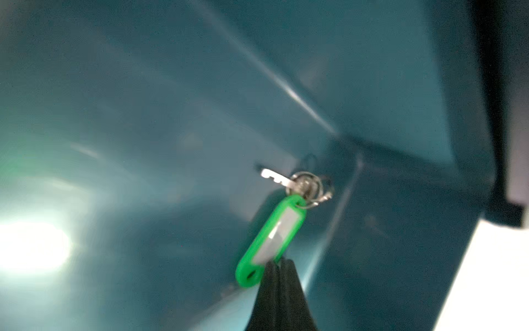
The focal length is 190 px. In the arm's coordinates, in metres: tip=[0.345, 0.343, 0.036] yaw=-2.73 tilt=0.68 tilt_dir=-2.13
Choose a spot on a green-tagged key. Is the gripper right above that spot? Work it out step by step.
Green-tagged key: at (269, 237)
Where the gripper would land: (260, 261)
Offset right in the picture ≈ 0.004 m
Offset up in the picture ≈ 0.012 m
Picture right, in the arm's axes = (cos(yaw), sin(yaw)) = (cos(-2.73), sin(-2.73)) = (-0.916, -0.400)
Picture up, in the arm's axes = (-sin(yaw), cos(yaw)) = (0.400, -0.916)
Move = offset right · picture right + offset up · picture up = 0.004 · (-0.916, -0.400) + 0.012 · (0.400, -0.916) = (0.001, -0.013) m
New position = tip + move = (0.345, 0.343) + (0.001, -0.013) = (0.346, 0.330) m
Length of the move = √(0.001² + (-0.013)²) = 0.013 m
Lined up (within 0.02 m)? 0.013 < 0.02, so yes
